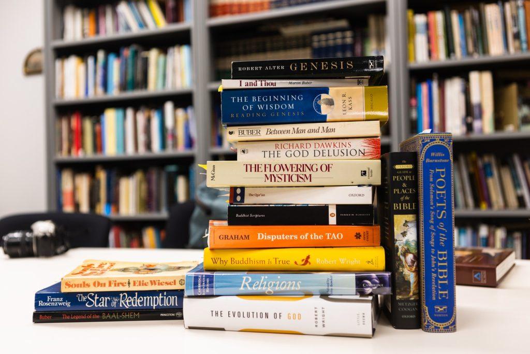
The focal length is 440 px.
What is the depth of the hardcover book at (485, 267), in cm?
85.9
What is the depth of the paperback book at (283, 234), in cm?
64.5
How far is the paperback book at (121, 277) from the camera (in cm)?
66.7
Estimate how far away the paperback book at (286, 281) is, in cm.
61.2
